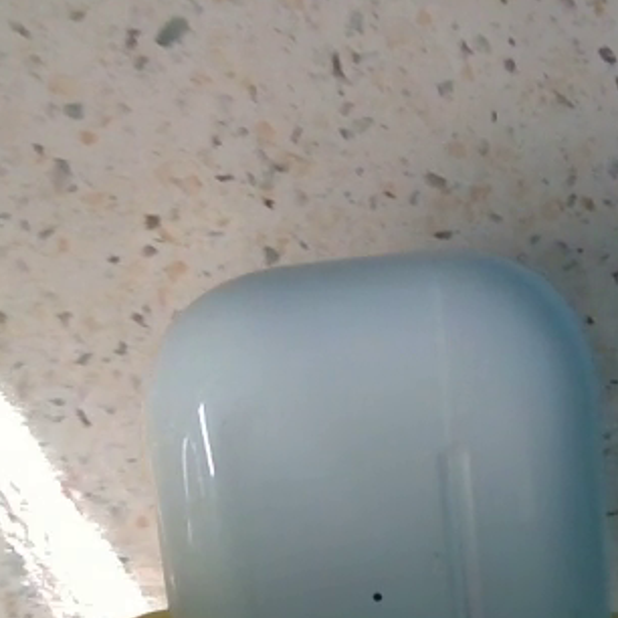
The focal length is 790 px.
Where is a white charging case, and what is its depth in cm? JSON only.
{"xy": [376, 425], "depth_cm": 6.8}
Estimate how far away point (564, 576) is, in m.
0.069
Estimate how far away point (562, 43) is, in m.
0.117
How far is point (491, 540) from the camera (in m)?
0.068
